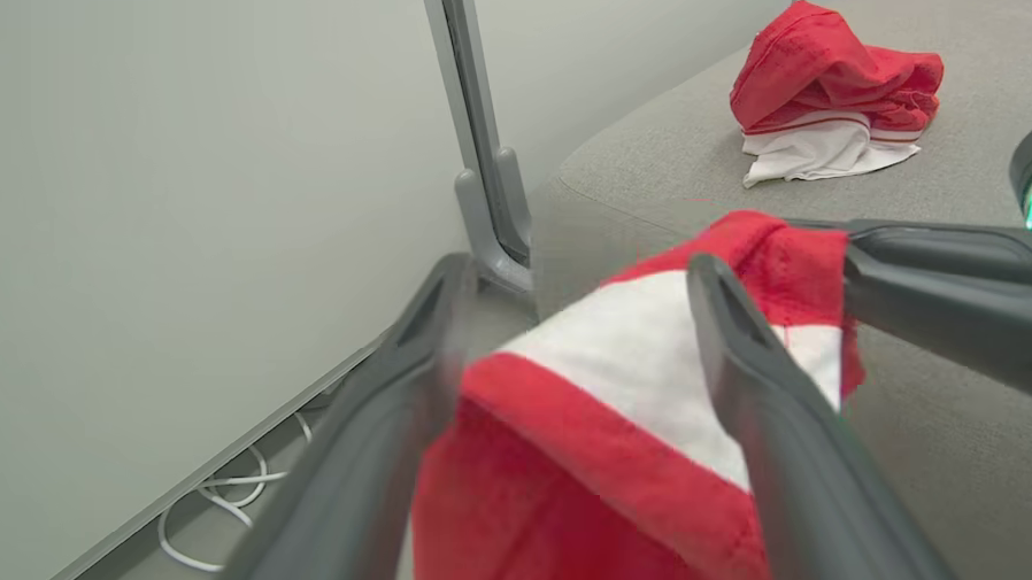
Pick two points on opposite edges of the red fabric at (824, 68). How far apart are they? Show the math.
True size ≈ 16.9 cm
Opposite edges: (744, 65), (942, 74)
Size in the image = √((942 - 744)² + (74 - 65)²) = 198 px
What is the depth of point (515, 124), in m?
0.863
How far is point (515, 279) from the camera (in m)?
0.876
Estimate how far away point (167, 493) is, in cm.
60.6
